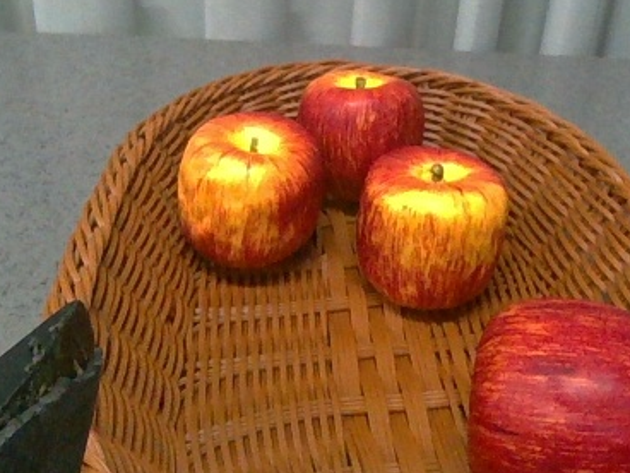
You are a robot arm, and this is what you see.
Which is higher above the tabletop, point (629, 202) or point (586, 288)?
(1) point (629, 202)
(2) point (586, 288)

(1) point (629, 202)

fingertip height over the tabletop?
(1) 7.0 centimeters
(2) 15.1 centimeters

(2) 15.1 centimeters

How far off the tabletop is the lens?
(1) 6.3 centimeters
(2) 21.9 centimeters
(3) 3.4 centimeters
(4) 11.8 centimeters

(2) 21.9 centimeters

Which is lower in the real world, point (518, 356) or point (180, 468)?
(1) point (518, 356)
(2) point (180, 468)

(2) point (180, 468)

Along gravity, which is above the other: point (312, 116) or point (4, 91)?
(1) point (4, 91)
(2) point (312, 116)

(2) point (312, 116)

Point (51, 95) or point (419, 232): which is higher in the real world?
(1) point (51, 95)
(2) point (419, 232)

(2) point (419, 232)

